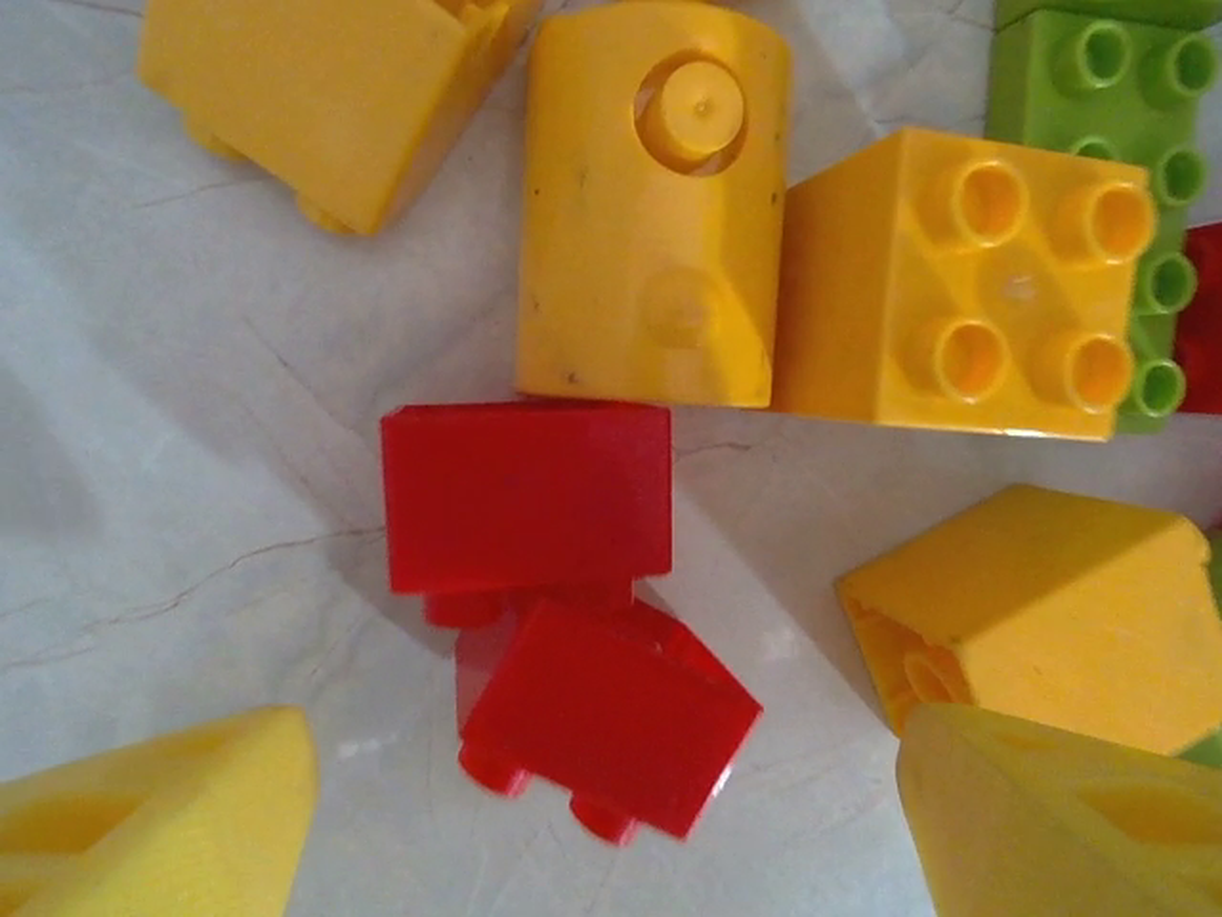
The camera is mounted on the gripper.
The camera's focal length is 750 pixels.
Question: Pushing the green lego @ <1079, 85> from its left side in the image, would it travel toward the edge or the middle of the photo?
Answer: The edge.

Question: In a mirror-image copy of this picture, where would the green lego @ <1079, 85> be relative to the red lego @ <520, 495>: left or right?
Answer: Left.

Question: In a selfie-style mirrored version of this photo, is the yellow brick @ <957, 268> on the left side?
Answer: Yes.

